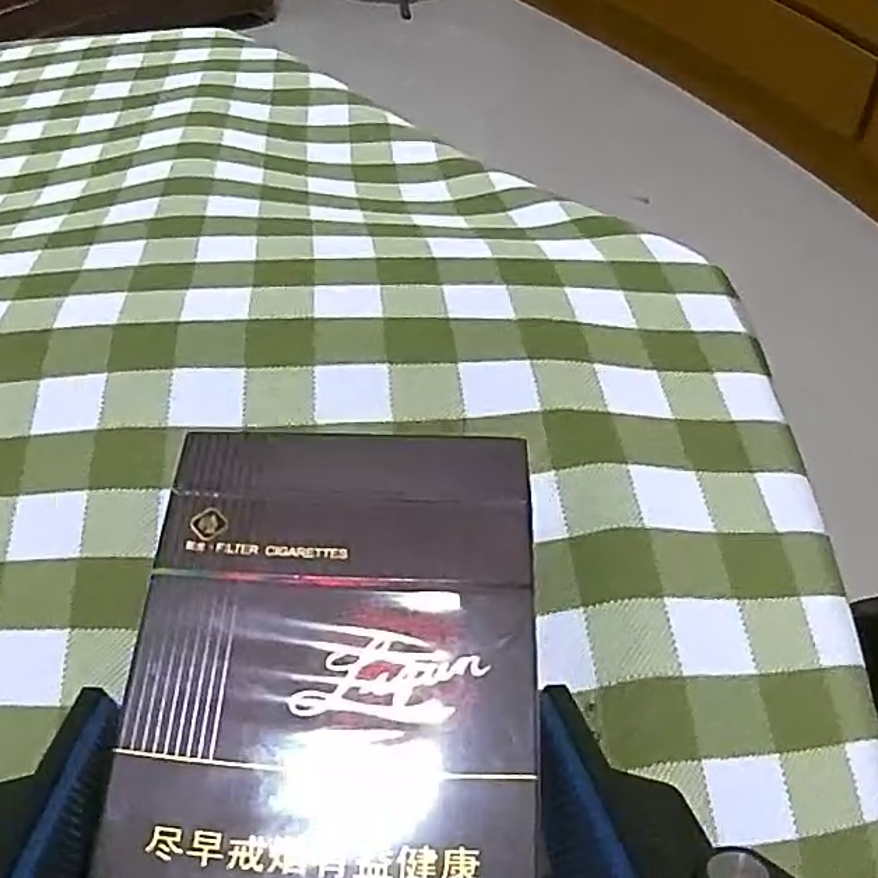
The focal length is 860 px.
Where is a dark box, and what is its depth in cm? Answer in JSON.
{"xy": [313, 843], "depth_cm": 9.6}
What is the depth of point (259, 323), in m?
0.174
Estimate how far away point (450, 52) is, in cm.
153.9
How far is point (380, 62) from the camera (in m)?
1.515
